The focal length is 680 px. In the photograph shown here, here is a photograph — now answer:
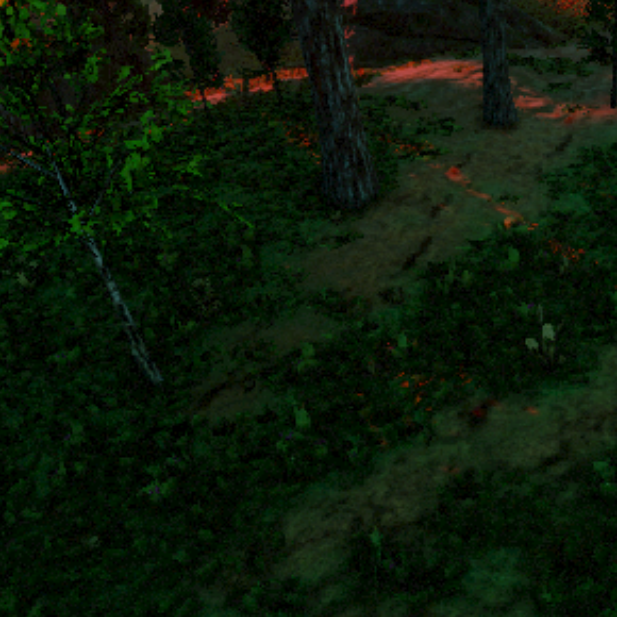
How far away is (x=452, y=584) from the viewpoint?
6.11 meters

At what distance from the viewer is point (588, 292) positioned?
1079cm

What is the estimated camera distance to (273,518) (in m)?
8.24

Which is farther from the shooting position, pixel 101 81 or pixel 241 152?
pixel 101 81

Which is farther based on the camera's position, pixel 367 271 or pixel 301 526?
pixel 367 271

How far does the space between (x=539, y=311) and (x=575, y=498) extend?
311cm

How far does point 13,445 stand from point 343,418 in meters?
5.02

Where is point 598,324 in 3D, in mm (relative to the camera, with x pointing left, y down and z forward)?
(-4397, 228, 9910)

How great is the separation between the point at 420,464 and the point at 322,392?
244cm

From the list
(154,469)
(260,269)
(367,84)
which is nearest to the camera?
(154,469)

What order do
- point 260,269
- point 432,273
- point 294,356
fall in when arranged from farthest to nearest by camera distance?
point 260,269 > point 432,273 > point 294,356

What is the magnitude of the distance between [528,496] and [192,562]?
3.95 metres

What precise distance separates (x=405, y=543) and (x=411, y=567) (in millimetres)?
482

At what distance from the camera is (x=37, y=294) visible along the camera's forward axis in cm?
1418

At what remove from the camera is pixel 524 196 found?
48.7 feet

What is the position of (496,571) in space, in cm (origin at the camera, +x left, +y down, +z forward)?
(-184, 255, 614)

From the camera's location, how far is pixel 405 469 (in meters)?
8.30

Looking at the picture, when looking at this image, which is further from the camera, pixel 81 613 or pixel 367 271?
pixel 367 271

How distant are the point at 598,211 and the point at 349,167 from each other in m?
5.27

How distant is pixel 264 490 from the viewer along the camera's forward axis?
871 cm

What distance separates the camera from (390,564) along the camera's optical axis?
6346 mm

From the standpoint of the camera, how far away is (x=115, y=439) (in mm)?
10204

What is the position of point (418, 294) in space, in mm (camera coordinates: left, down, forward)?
(-1988, -206, 12175)
